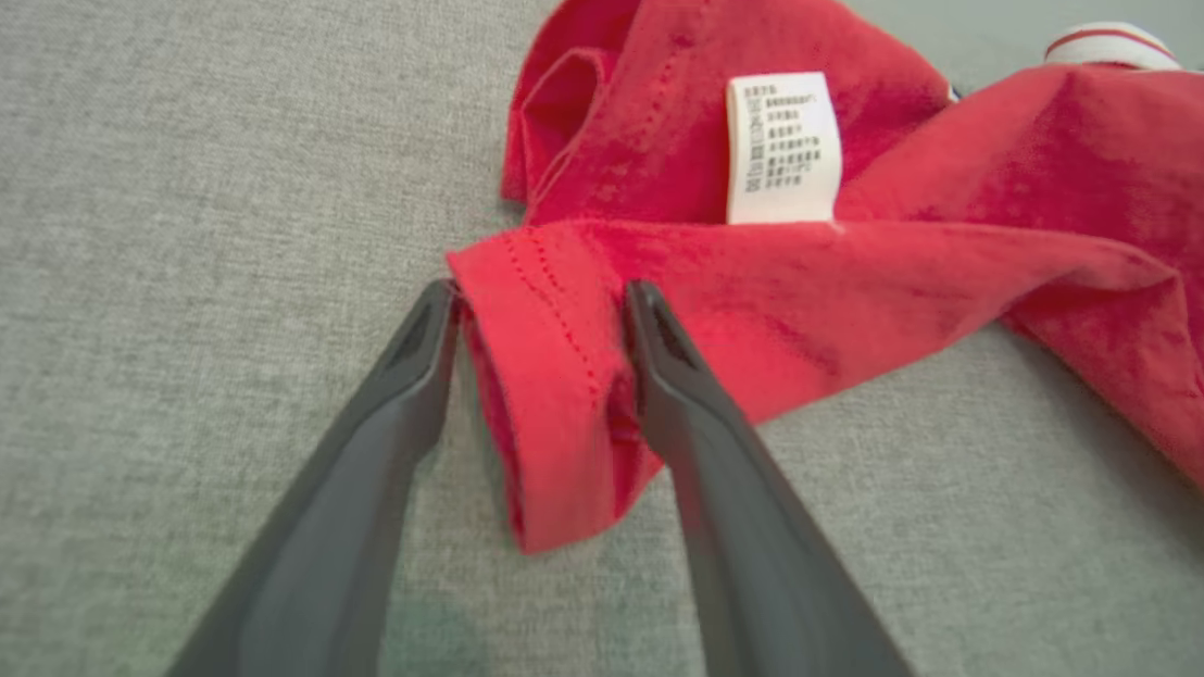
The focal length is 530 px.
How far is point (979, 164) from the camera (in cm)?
12.6
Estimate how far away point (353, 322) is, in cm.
10.4
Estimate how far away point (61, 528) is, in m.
0.08
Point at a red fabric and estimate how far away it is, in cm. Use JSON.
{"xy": [1030, 202], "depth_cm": 13.5}
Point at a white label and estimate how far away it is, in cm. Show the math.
Location: (784, 132)
Edge pixels: (784, 74), (784, 222)
Apparent size = 222 - 74 = 148 px
Real size ~ 3.0 cm
Depth = focal length * real size / apparent size = 530 * 3.0 / 148 = 10.7 cm
